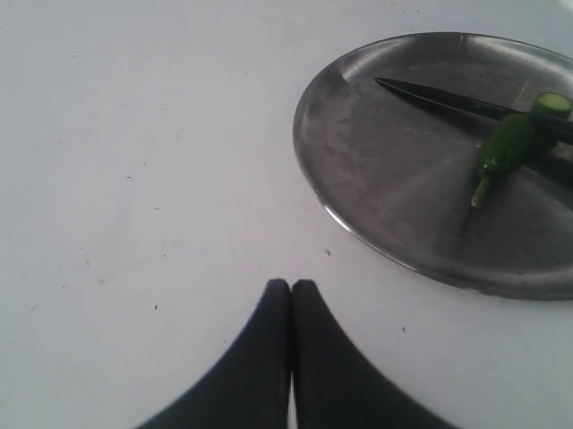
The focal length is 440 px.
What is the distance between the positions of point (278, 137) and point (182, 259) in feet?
0.363

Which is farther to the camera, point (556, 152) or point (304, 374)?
point (556, 152)

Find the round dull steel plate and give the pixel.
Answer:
(384, 178)

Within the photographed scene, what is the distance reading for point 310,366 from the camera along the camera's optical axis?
76mm

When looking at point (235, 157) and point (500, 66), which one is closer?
point (235, 157)

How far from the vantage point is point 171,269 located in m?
0.257

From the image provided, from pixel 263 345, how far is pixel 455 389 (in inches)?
6.64

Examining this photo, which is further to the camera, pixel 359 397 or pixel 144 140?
pixel 144 140

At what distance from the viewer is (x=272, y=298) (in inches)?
4.05

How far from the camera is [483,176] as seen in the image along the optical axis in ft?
0.971

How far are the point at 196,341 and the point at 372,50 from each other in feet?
0.886

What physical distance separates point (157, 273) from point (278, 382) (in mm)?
199

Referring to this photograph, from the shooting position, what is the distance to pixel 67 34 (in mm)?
419

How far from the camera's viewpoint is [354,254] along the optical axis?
0.860 ft

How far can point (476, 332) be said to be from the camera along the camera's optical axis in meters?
0.229

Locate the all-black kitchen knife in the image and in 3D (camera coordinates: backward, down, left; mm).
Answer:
[440, 96], at (-343, -76, -120)

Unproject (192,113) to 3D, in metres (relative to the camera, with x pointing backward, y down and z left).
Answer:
(-0.332, -0.061, 0.070)

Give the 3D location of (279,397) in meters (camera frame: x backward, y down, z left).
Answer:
(-0.067, 0.031, 0.001)

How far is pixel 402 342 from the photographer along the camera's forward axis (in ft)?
0.755
